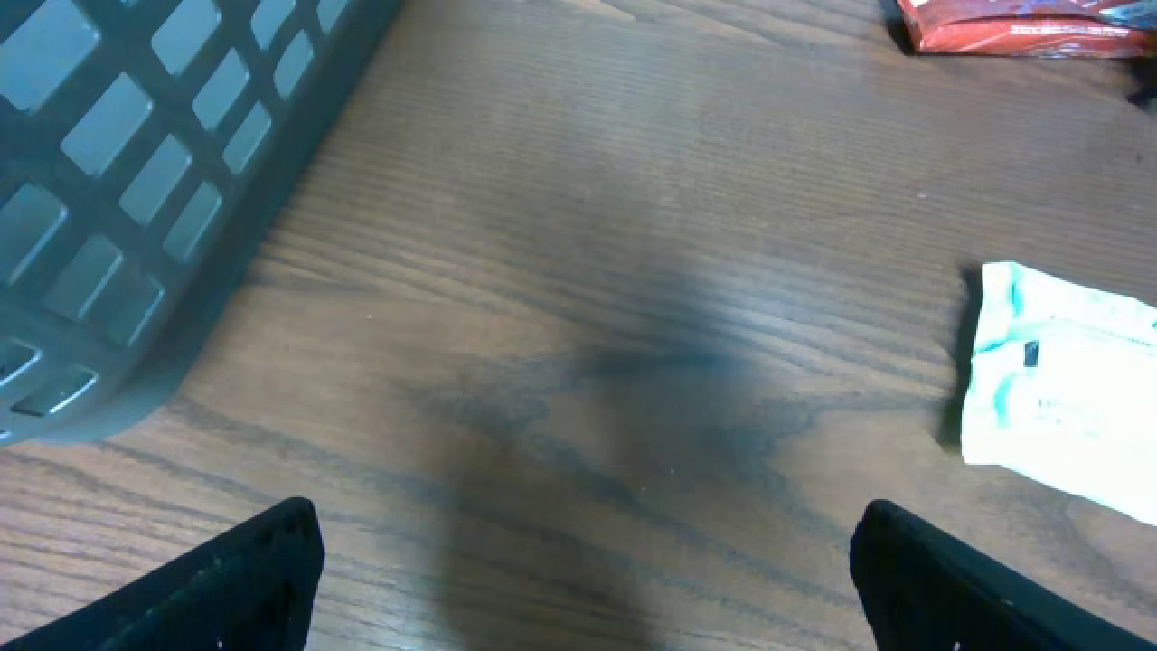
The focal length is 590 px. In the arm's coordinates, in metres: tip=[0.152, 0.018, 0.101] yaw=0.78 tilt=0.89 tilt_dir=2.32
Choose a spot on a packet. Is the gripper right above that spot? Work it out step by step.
Packet: at (1009, 28)
Where the gripper would land: (564, 569)
Offset right in the image ~ 0.221 m
Offset up in the image ~ 0.256 m
Image right, in the arm's axes = (cos(yaw), sin(yaw)) = (cos(0.78), sin(0.78)) = (0.711, 0.703)
Image up, in the arm's axes = (-sin(yaw), cos(yaw)) = (-0.703, 0.711)
Move = offset right * image right + offset up * image up = 0.221 * (0.711, 0.703) + 0.256 * (-0.703, 0.711) = (-0.023, 0.337) m
New position = tip + move = (0.152, 0.018) + (-0.023, 0.337) = (0.129, 0.355) m
Length of the move = sqrt((-0.023)**2 + 0.337**2) = 0.338 m
Lined up (within 0.02 m)? 0.338 >= 0.02, so no
